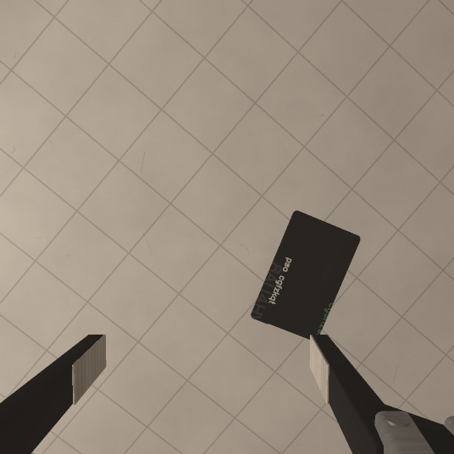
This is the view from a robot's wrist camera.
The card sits 26.1 cm from the camera.
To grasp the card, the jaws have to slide right.
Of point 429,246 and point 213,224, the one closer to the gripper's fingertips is point 213,224.
